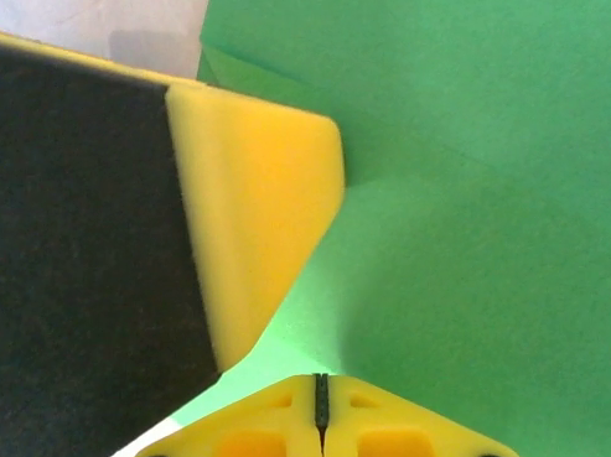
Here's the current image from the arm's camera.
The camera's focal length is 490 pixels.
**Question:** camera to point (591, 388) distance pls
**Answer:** 7.9 cm

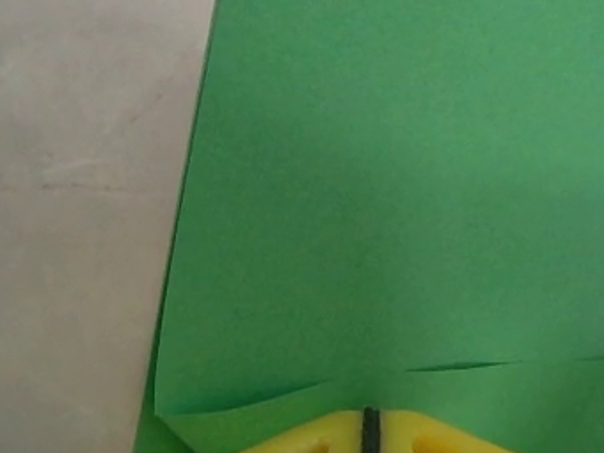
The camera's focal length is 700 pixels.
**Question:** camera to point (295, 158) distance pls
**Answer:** 7.4 cm

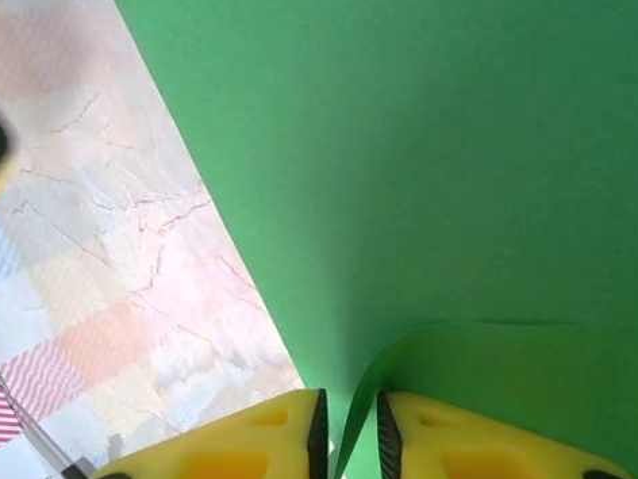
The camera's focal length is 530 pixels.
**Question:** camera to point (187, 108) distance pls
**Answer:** 9.7 cm

